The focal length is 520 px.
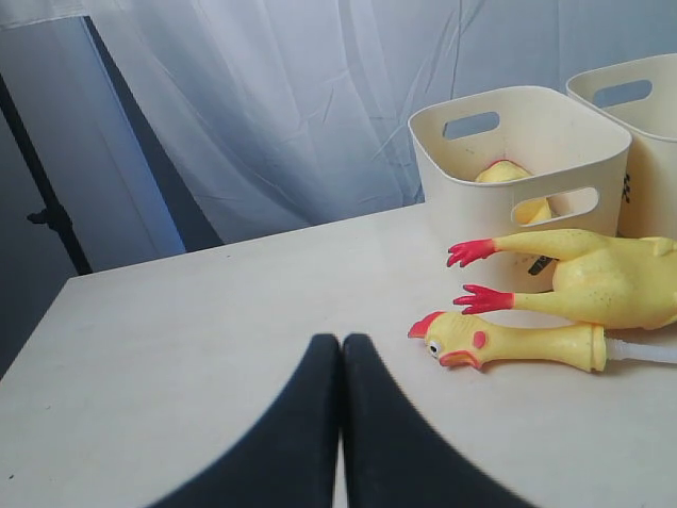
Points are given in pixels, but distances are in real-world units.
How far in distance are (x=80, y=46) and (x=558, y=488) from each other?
96.0 centimetres

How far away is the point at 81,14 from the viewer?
823 millimetres

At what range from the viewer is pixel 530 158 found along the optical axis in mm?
684

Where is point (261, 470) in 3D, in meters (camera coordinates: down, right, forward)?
(0.027, -0.010, 0.068)

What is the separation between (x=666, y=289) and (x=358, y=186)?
55.6 cm

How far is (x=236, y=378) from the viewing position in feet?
1.77

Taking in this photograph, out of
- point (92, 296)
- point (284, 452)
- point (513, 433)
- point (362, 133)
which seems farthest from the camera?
point (362, 133)

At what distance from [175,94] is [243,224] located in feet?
0.99

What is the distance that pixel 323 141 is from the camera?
2.898 ft

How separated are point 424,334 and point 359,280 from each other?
0.15 metres

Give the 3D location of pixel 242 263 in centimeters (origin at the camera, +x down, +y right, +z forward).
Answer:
(1.3, -13.3, 72.6)

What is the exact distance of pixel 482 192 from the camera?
47.2 cm

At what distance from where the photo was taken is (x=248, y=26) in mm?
782

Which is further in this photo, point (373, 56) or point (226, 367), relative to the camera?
point (373, 56)

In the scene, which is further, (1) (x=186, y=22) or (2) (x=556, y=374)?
(1) (x=186, y=22)

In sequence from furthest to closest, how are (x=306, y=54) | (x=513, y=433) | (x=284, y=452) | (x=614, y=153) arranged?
(x=306, y=54), (x=614, y=153), (x=513, y=433), (x=284, y=452)

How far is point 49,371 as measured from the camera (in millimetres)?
615

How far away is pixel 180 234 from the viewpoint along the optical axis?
1155mm

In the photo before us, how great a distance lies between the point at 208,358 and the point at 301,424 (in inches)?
20.50

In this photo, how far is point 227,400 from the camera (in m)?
0.52

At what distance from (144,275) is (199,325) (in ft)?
0.59

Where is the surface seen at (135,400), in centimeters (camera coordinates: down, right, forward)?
(14.9, -20.7, 54.5)

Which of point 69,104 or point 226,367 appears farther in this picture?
point 69,104
